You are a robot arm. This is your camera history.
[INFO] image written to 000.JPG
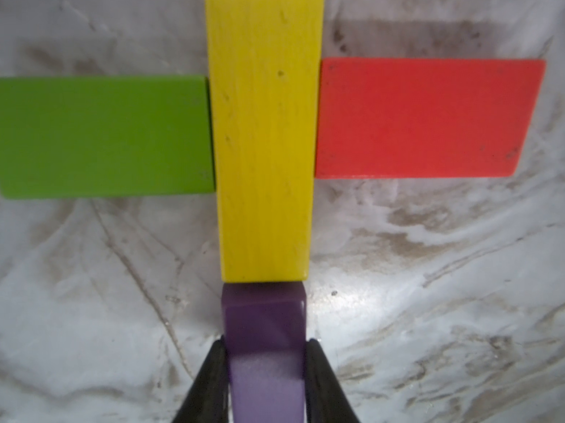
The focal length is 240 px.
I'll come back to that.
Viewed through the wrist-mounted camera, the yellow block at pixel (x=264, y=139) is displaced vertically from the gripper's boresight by 7.5 cm up.
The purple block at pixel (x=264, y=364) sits 0.6 cm from the gripper's fingertips.
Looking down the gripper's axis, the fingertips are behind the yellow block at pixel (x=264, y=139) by 0.6 cm.
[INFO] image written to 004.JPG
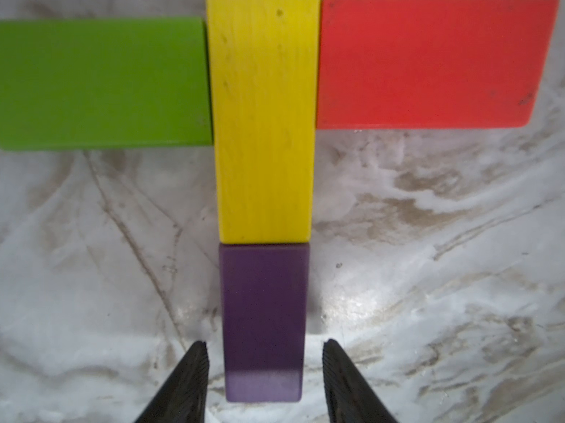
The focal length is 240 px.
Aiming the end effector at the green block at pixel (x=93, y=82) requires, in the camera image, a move up.
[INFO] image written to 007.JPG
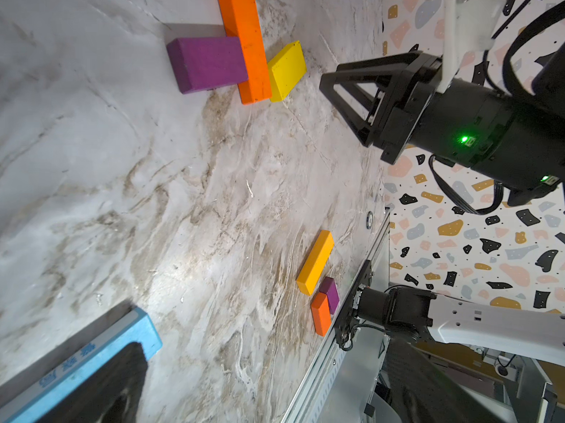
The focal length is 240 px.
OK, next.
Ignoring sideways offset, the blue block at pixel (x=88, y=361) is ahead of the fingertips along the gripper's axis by 2.2 cm.
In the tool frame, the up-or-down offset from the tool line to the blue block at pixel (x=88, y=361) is 3.8 cm down.
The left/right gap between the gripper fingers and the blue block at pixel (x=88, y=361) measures 9.6 cm to the left.
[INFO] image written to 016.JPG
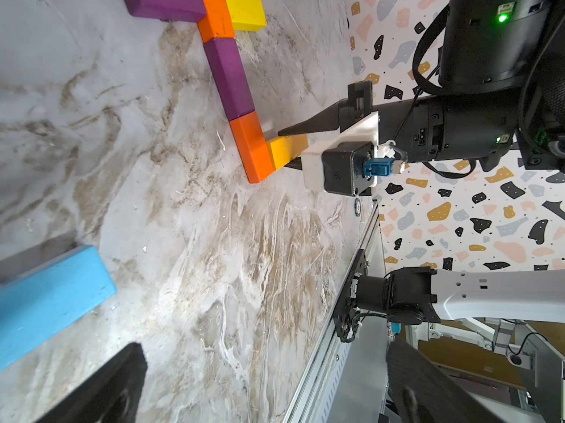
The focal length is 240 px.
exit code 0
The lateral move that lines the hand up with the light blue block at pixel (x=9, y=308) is 10.8 cm to the left.
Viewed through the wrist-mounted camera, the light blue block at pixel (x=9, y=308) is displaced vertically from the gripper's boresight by 0.9 cm up.
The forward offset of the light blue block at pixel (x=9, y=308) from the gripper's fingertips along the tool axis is 1.3 cm.
